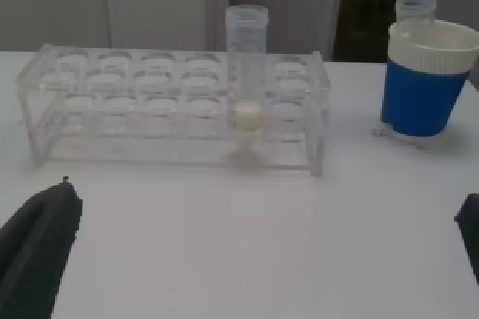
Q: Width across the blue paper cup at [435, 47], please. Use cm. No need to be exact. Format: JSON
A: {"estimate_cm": 6}
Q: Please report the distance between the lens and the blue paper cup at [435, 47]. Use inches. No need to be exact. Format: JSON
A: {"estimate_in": 17}
